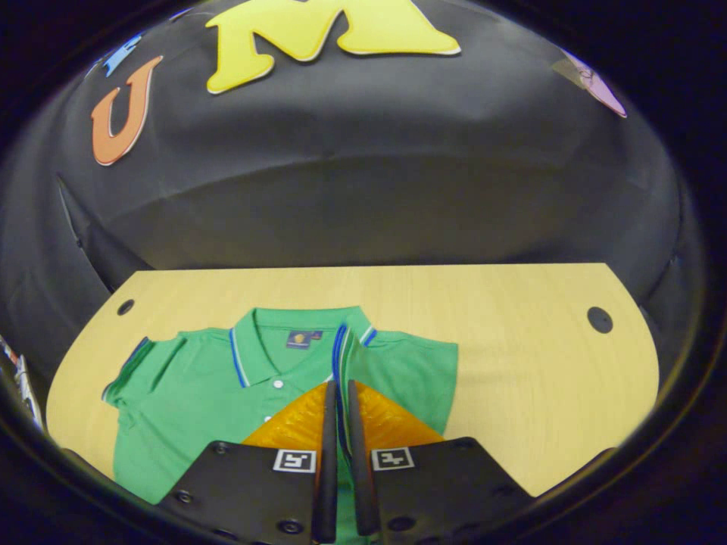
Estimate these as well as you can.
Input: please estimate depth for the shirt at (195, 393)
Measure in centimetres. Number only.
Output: 18.5
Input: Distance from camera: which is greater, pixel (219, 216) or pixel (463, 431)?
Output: pixel (219, 216)
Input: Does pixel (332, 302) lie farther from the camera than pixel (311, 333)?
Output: yes
